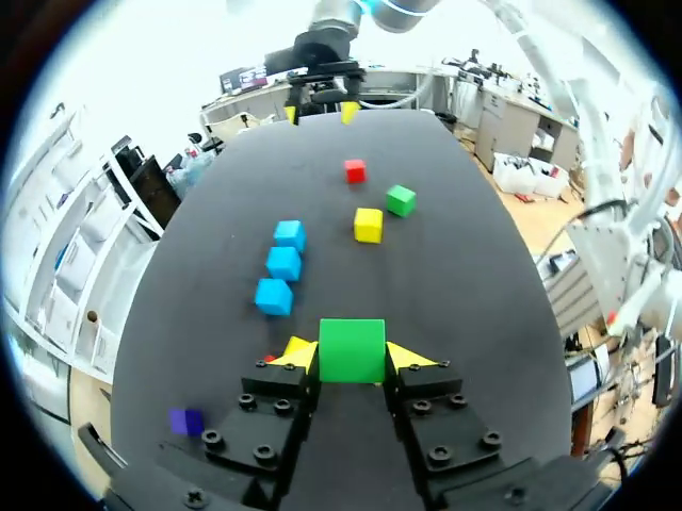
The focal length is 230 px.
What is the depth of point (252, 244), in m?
0.311
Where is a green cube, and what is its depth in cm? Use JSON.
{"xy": [352, 348], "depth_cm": 9.7}
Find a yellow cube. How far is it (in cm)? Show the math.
Location: (368, 224)
Opposite edges: (367, 242), (369, 208)
Apparent size = √((369 - 367)² + (242 - 208)²) = 34 px
Real size ≈ 4.4 cm
Distance from the camera = focal length × real size / apparent size = 230 × 4.4 / 34 = 29.8 cm
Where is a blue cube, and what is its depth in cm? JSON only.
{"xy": [273, 293], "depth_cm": 22.4}
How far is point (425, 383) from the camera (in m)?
0.066
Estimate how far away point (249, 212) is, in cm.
35.8
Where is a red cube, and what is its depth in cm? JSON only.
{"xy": [354, 165], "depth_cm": 35.4}
